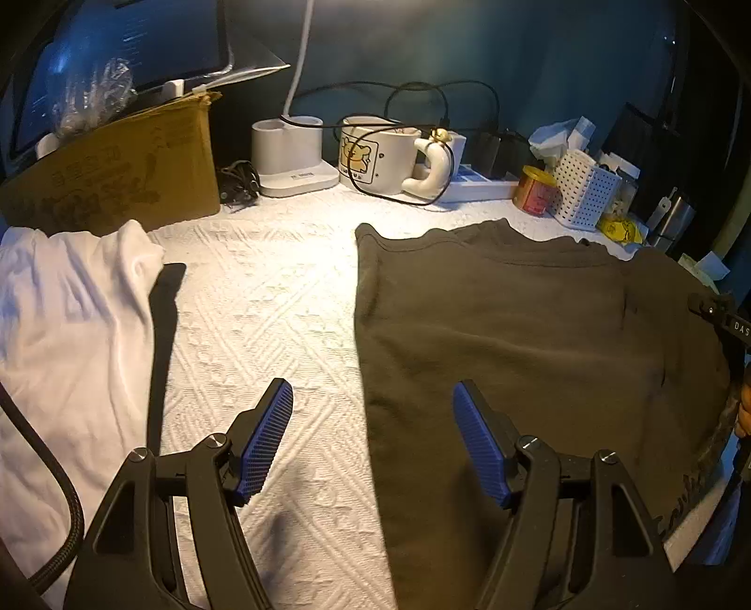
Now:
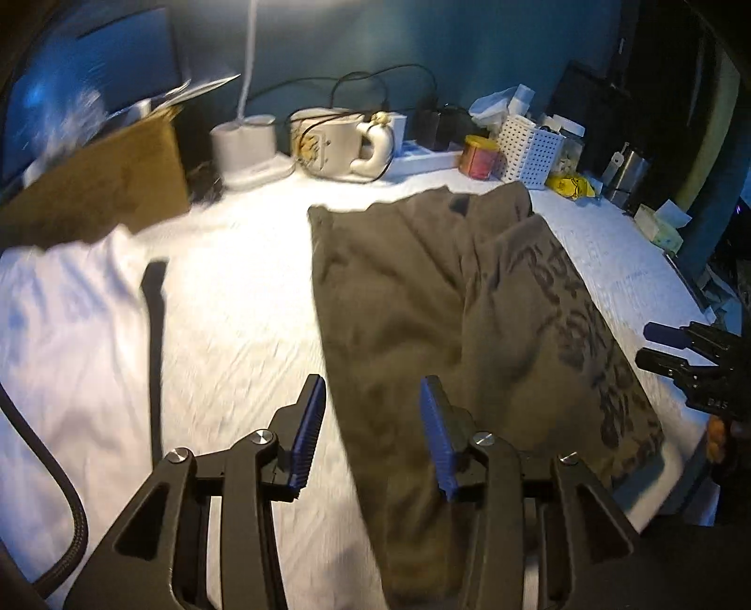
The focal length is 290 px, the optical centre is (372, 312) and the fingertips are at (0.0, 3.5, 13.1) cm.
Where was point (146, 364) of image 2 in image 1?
[147, 386]
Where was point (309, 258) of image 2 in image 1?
[352, 280]
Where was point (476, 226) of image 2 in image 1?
[529, 261]
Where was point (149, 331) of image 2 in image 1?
[156, 345]
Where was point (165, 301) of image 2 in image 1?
[179, 312]
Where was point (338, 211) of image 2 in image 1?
[387, 233]
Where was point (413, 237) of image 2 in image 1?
[466, 266]
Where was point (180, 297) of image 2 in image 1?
[197, 310]
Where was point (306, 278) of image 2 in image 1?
[347, 301]
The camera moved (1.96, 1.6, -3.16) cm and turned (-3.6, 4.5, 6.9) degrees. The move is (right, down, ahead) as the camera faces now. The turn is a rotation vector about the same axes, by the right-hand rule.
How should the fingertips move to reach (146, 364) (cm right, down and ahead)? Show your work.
Match in image 1: (147, 386)
Lens distortion: too large to triangulate
Depth by eye ≈ 14.9 cm
Right of the camera ≈ -15.3 cm
Down from the camera ≈ 3.6 cm
Offset = (right, down, depth) - fingertips = (-15.3, 3.6, 14.9) - (0.0, 3.5, 13.1) = (-15.3, 0.1, 1.8) cm
Between the fingers? no
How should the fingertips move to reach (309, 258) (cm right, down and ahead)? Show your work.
Match in image 1: (352, 280)
Lens distortion: too large to triangulate
Depth by eye ≈ 24.2 cm
Right of the camera ≈ -5.5 cm
Down from the camera ≈ -4.6 cm
Offset = (right, down, depth) - fingertips = (-5.5, -4.6, 24.2) - (0.0, 3.5, 13.1) = (-5.5, -8.1, 11.1) cm
Between the fingers? no
